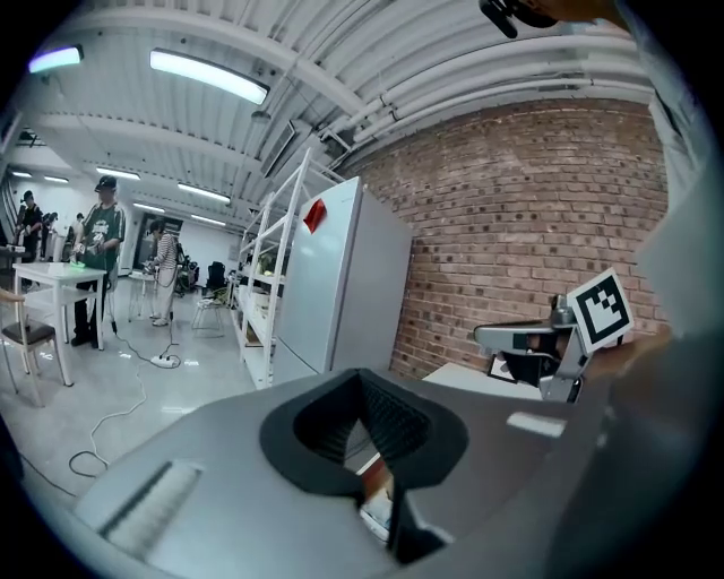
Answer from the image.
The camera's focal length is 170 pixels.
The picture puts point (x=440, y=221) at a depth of 99.6 cm.
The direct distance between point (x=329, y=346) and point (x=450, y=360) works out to 67.7 cm.
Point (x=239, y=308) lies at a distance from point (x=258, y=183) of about 256.0 cm.
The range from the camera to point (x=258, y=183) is 291.9 cm.
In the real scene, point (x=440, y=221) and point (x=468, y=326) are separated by 66.5 cm, point to point.
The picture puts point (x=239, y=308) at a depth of 241.5 cm.
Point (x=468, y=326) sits 81.0 cm from the camera.
